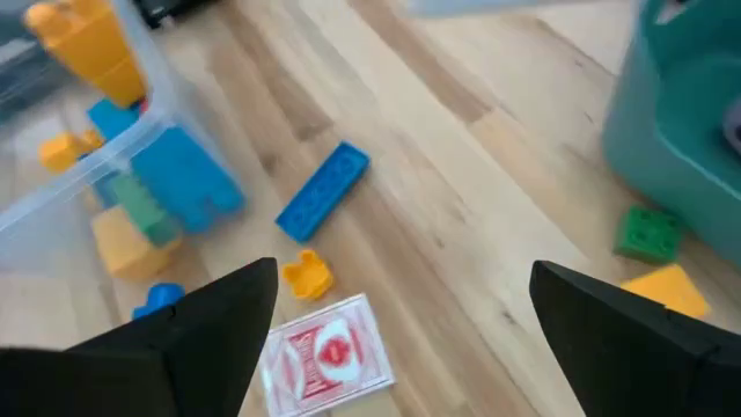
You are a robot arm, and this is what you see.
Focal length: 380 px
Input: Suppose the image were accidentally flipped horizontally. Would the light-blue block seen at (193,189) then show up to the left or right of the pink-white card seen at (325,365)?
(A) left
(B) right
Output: (B)
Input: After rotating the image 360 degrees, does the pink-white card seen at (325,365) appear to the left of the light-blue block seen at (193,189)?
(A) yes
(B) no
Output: (B)
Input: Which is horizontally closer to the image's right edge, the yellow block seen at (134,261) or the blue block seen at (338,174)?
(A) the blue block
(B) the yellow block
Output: (A)
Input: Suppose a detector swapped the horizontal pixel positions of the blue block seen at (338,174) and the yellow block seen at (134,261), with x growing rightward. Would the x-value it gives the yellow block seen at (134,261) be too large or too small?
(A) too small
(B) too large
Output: (B)
